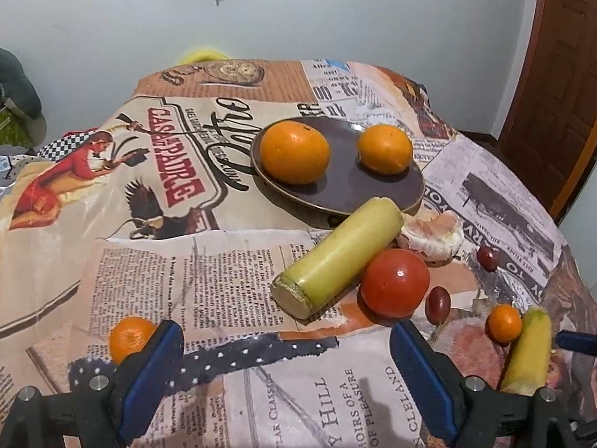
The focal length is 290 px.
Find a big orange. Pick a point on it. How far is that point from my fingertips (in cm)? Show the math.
Where the fingertips would meet: at (287, 320), depth ~ 13.1 cm
Big orange: at (296, 153), depth ~ 24.3 cm
Forward = object depth - fingertip depth = 24.3 - 13.1 = 11.2 cm
Right of the fingertips ~ 0.7 cm
Down from the fingertips ~ -11.5 cm
Distance = sqrt(forward**2 + right**2 + down**2) = sqrt(11.2**2 + 0.7**2 + (-11.5)**2) = 16.1 cm
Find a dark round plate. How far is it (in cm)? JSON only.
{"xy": [348, 184], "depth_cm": 29.3}
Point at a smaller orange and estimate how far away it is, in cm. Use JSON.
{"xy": [129, 335], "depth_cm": 14.6}
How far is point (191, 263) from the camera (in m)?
0.217
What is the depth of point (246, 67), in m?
0.540
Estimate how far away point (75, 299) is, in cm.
18.5
